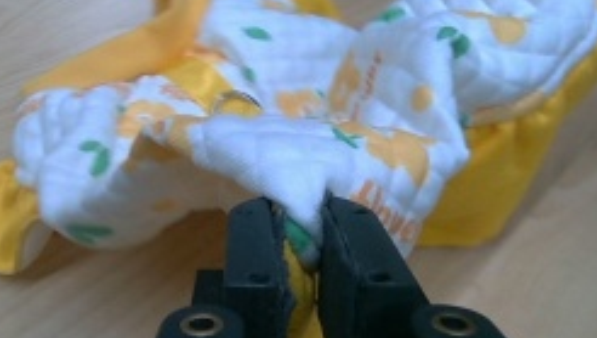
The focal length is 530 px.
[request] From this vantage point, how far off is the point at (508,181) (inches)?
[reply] 7.9 inches
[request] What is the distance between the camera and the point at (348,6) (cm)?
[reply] 34.0 centimeters
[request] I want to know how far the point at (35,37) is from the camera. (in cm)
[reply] 27.3 centimeters
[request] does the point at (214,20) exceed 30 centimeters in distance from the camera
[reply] no
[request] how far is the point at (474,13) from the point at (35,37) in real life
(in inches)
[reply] 8.7 inches
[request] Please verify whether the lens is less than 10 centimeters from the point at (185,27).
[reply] no
